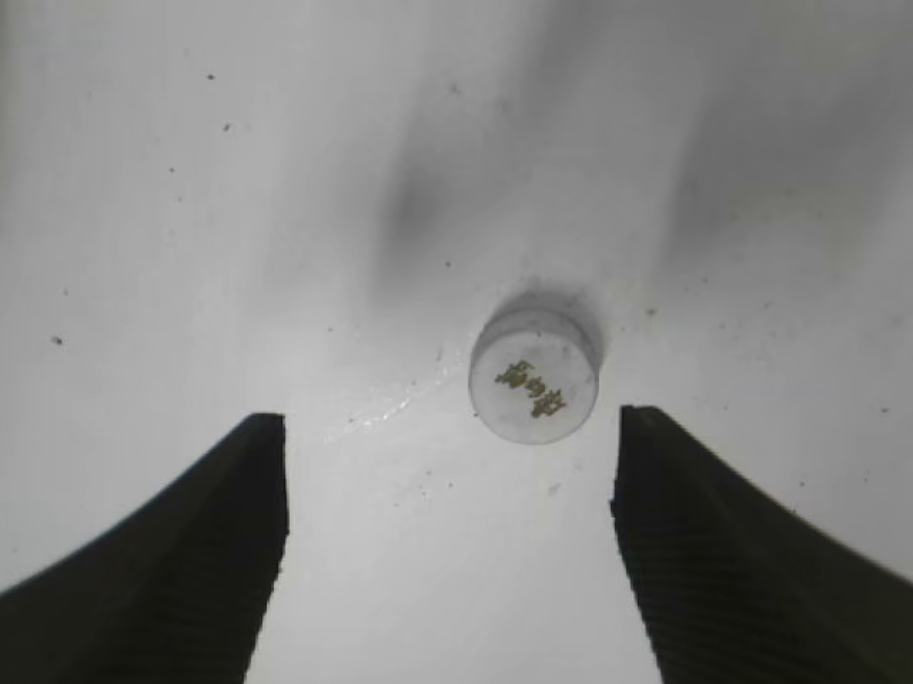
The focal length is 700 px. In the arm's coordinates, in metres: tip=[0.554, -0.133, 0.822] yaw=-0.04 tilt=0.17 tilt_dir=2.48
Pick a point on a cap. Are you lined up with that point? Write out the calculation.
Cap: pixel (534, 378)
Where the gripper would land: (472, 381)
Gap right in the image ~ 0.014 m
Gap up in the image ~ 0.002 m
Image right, in the arm's axes = (cos(yaw), sin(yaw)) = (cos(-0.04), sin(-0.04)) = (0.999, -0.040)
Image up, in the arm's axes = (-sin(yaw), cos(yaw)) = (0.040, 0.999)
Move = gap right * image right + gap up * image up = 0.014 * (0.999, -0.040) + 0.002 * (0.040, 0.999) = (0.014, 0.001) m
Goal = tip + move = (0.554, -0.133) + (0.014, 0.001) = (0.568, -0.132) m
Distance to move = sqrt(0.014**2 + 0.001**2) = 0.014 m
Lined up (within 0.02 m)? 0.014 < 0.02, so yes
